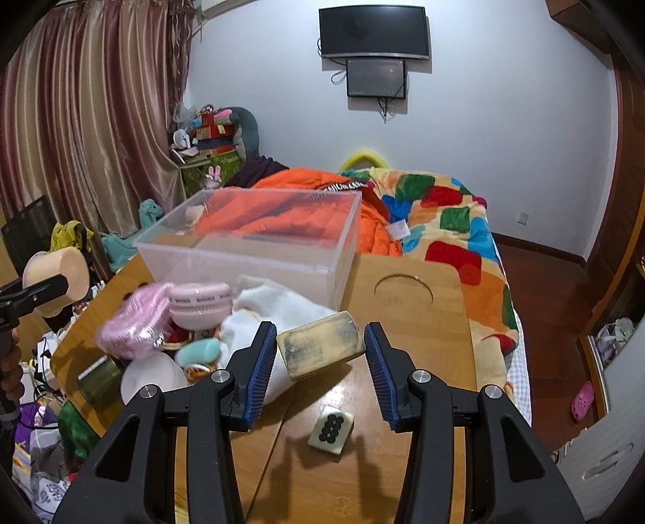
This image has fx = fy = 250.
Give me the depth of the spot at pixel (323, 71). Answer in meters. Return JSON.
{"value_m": 1.372}
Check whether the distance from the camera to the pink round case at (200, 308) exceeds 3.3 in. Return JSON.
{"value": true}
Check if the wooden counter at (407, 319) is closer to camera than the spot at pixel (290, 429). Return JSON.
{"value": false}
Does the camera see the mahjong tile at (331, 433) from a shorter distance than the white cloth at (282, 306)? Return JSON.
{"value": true}
